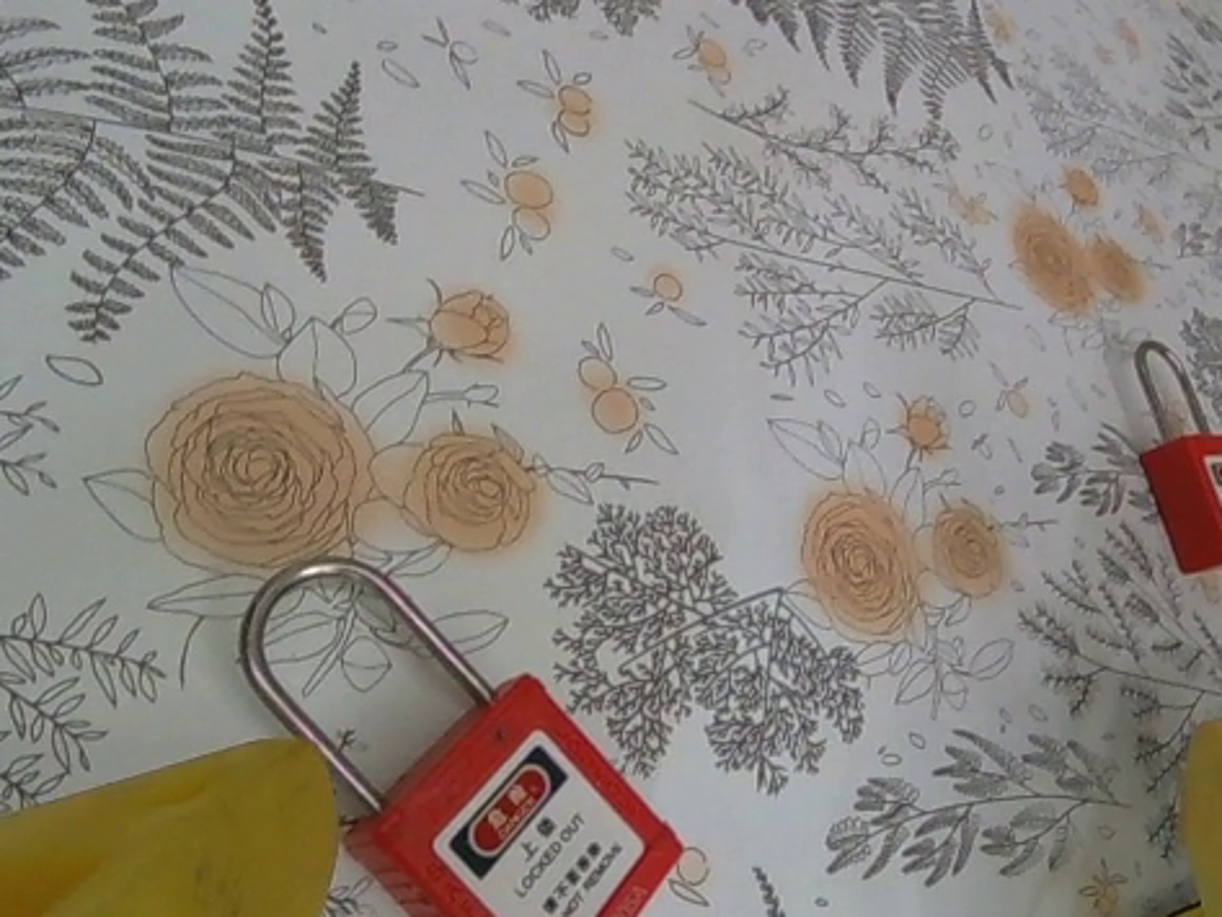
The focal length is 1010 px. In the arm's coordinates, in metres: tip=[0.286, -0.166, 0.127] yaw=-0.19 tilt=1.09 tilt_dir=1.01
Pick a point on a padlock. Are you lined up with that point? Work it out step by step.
Padlock: at (515, 843)
Where the gripper would land if it went straight down: (427, 870)
Error right in the picture: about 0.014 m
Error up in the picture: about 0.005 m
Picture right, in the arm's axes = (cos(yaw), sin(yaw)) = (cos(-0.19), sin(-0.19)) = (0.982, -0.189)
Picture up, in the arm's axes = (-sin(yaw), cos(yaw)) = (0.189, 0.982)
Move = error right * picture right + error up * picture up = 0.014 * (0.982, -0.189) + 0.005 * (0.189, 0.982) = (0.015, 0.002) m
Target = tip + move = (0.286, -0.166) + (0.015, 0.002) = (0.301, -0.164) m
Distance to move = sqrt(0.015^2 + 0.002^2) = 0.015 m
Lined up (within 0.02 m)? 0.015 < 0.02, so yes
